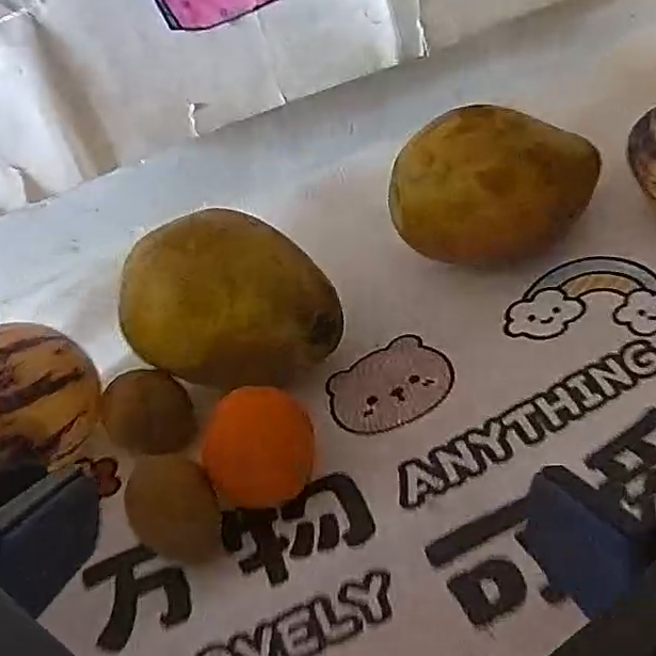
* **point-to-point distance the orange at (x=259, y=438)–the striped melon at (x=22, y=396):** 7.0 cm
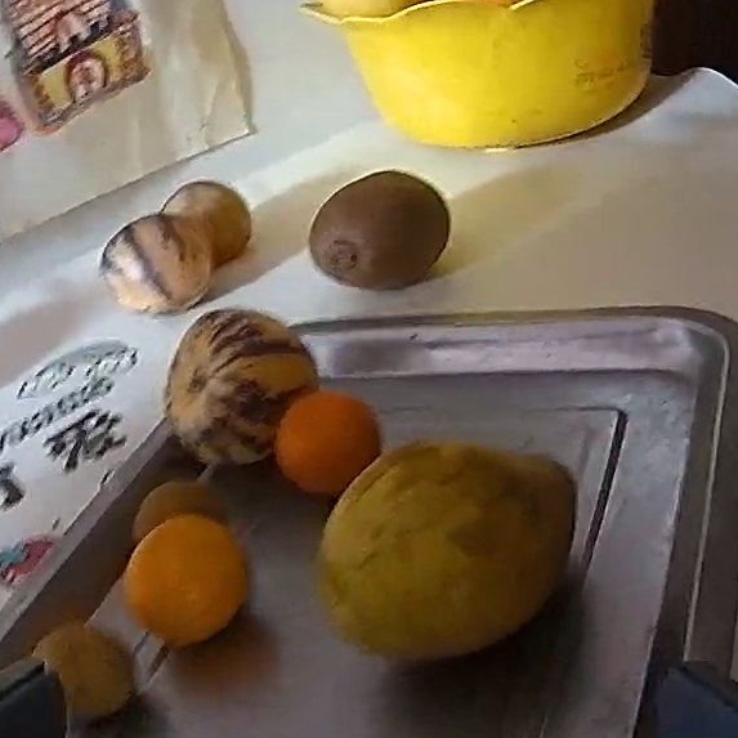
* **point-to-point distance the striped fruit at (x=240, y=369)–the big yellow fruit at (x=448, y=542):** 12.0 cm
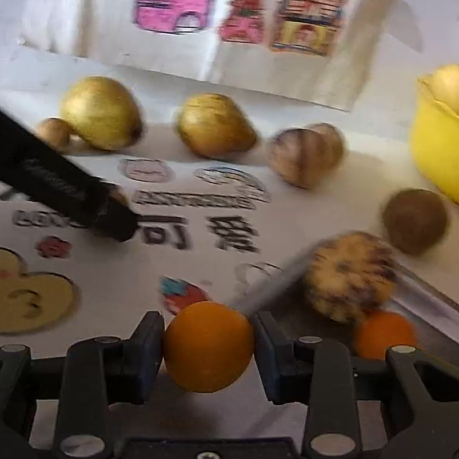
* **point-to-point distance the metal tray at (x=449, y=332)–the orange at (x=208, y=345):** 19.9 cm
